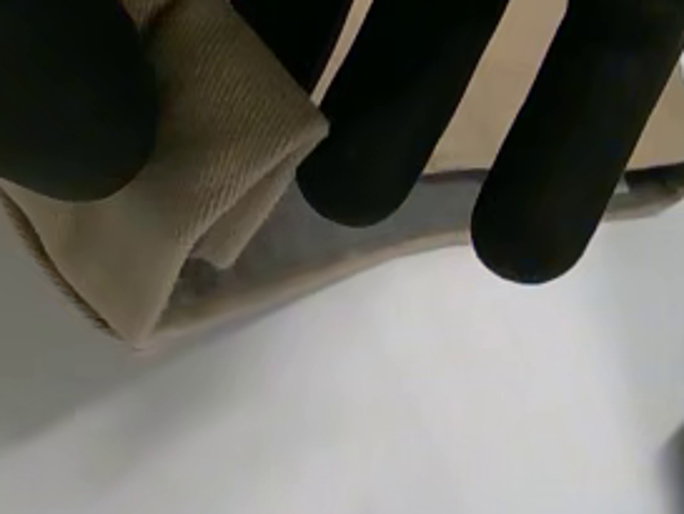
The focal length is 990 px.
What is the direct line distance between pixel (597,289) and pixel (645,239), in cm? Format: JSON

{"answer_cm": 4.3}

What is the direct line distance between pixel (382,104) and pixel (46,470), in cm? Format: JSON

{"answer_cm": 12.1}

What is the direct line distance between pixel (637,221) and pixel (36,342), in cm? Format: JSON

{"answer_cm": 25.6}

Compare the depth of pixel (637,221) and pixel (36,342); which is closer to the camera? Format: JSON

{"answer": "pixel (36,342)"}

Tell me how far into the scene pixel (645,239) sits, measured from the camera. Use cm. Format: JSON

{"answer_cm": 39.4}

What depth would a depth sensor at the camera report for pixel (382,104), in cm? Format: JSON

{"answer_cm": 13.3}

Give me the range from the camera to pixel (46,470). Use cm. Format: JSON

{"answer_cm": 20.7}

